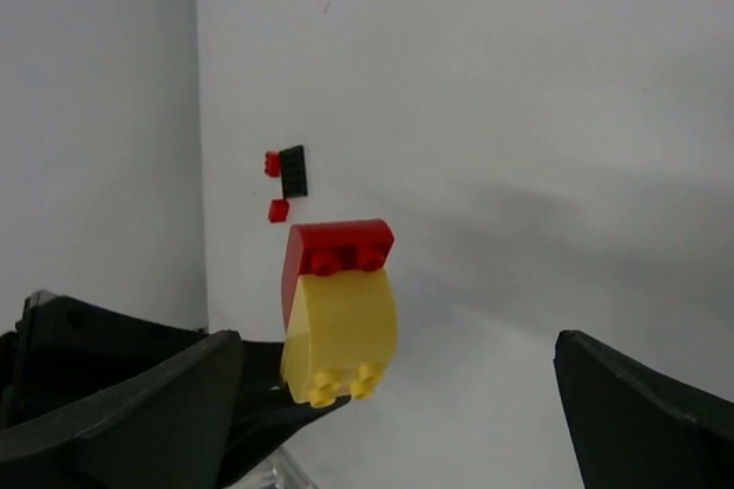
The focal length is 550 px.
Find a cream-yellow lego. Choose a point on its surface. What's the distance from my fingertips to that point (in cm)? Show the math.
Where the fingertips would meet: pixel (397, 342), depth ~ 14.9 cm
Cream-yellow lego: pixel (339, 342), depth ~ 18.6 cm
Ahead = object depth - fingertip depth = 18.6 - 14.9 = 3.7 cm
Right of the fingertips ~ -2.0 cm
Down from the fingertips ~ 0.6 cm
Straight-line distance = sqrt(ahead**2 + right**2 + down**2) = sqrt(3.7**2 + (-2.0)**2 + 0.6**2) = 4.2 cm
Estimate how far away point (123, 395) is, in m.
0.096
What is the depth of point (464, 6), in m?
0.313
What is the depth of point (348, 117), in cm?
43.3
